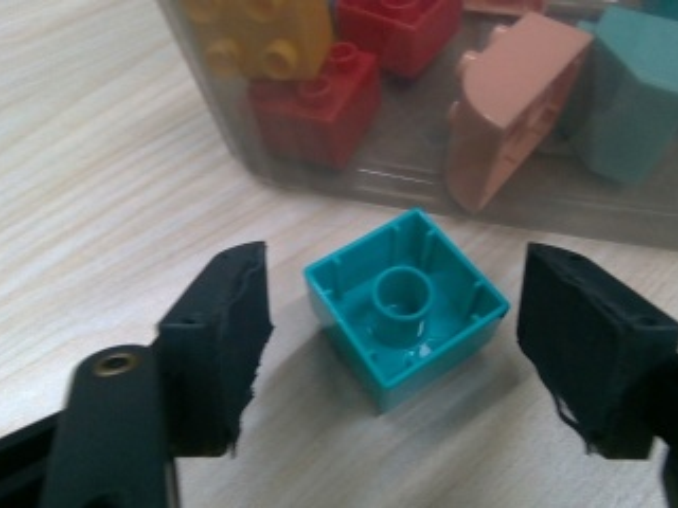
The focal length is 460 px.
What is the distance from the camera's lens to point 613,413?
6.6 cm

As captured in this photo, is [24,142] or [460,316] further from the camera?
[24,142]

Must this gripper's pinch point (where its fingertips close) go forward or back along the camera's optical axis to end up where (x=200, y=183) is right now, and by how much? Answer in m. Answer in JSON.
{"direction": "forward", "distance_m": 0.035}

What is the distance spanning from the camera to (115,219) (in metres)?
0.143

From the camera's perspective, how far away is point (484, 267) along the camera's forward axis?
0.409ft

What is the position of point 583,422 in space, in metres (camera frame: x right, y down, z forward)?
(0.040, 0.027, 0.072)

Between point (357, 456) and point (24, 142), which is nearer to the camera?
point (357, 456)

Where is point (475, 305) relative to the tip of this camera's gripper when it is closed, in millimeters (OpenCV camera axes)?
(16, 4, -13)

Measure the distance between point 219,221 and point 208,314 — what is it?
7.6cm

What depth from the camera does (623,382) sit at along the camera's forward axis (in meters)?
0.064

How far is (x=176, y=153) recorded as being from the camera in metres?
0.156

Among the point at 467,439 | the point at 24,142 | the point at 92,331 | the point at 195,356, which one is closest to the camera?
the point at 195,356

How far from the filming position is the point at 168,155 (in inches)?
6.14

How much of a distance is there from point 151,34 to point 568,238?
183 mm

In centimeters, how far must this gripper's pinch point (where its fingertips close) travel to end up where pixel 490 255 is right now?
3.2

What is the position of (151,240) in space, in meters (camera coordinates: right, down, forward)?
(-0.055, -0.004, 0.137)

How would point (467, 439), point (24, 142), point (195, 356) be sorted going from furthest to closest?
point (24, 142), point (467, 439), point (195, 356)

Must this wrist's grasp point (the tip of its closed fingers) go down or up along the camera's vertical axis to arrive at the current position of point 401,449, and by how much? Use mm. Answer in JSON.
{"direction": "down", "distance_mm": 36}

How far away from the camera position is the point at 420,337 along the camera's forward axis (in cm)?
10.3

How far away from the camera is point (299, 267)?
129mm

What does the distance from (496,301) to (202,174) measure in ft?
0.339

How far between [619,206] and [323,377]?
8.8cm

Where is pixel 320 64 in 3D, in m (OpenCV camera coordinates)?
(-0.004, -0.042, 0.101)

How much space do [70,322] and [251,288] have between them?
0.071 metres

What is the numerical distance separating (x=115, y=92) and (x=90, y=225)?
0.209 ft

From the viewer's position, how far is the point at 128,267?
132 mm

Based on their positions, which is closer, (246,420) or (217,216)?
(246,420)
